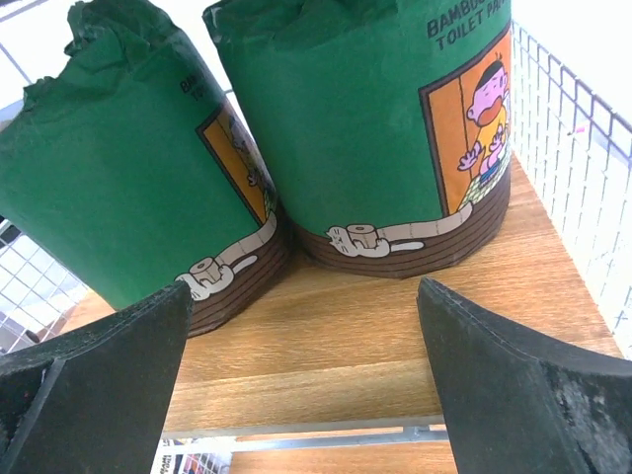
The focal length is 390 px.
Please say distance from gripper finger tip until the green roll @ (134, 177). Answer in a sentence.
It's 8.2 centimetres.
